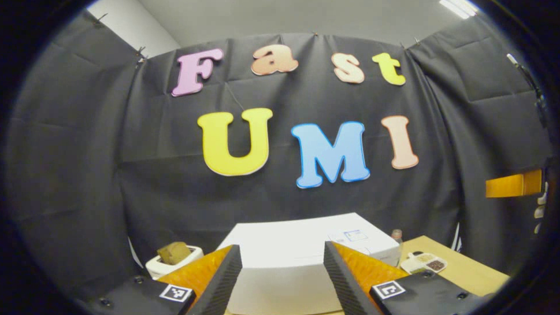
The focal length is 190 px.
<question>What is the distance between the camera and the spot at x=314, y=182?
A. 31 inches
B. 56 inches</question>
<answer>A</answer>
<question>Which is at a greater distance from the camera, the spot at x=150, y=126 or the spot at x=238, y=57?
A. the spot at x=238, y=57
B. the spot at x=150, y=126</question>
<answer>A</answer>
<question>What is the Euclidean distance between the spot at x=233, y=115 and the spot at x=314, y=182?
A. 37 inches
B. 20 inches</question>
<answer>B</answer>
